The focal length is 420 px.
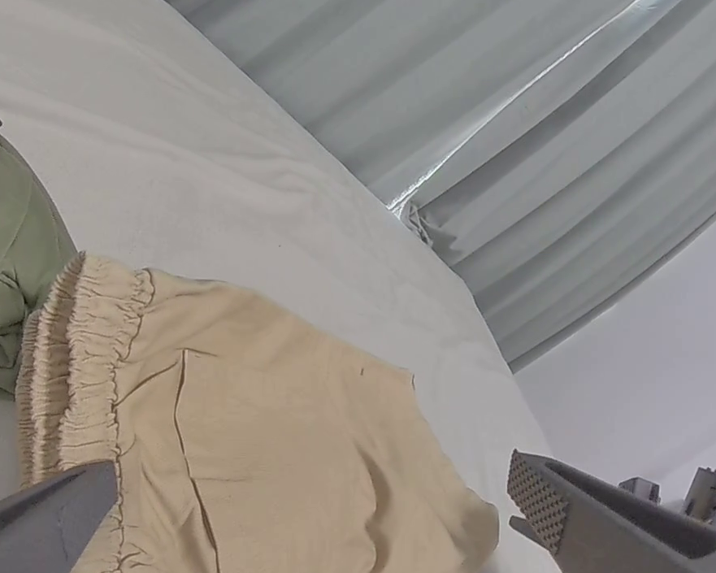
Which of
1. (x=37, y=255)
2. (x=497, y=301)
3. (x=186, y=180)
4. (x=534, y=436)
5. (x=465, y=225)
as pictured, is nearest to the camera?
(x=37, y=255)

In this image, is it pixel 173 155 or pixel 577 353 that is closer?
pixel 173 155

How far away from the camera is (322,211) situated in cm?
72.6

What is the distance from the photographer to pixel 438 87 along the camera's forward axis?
45.36 inches

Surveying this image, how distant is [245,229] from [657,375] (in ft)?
7.478

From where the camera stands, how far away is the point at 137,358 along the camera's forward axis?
15.8cm

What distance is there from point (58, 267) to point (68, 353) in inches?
3.15

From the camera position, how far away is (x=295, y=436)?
0.266 meters

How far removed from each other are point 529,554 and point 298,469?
503 mm

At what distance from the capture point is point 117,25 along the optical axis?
18.88 inches

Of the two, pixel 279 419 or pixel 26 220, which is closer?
pixel 26 220

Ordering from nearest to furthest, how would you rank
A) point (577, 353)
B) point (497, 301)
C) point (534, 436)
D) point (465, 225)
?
point (534, 436) → point (465, 225) → point (497, 301) → point (577, 353)

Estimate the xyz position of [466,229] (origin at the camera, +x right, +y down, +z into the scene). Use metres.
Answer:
(0.409, -0.209, 1.557)

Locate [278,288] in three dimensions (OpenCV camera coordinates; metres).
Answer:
(-0.083, 0.002, 0.436)

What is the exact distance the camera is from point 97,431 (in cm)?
12.9

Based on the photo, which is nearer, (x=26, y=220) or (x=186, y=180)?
(x=26, y=220)

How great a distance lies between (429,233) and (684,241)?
147.4 centimetres

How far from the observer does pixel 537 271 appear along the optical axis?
5.867 feet

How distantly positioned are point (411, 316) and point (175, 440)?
64.0 centimetres

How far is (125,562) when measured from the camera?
4.83 inches

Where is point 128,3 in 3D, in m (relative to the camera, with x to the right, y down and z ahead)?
(-0.398, -0.501, 0.578)

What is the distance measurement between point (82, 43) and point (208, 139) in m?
0.200

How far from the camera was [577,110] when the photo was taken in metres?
1.279
